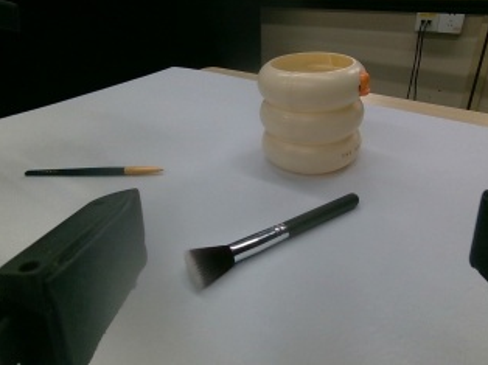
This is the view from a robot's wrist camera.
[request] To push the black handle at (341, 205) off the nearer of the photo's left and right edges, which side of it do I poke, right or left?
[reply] left
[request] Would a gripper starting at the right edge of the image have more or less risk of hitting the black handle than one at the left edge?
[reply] more
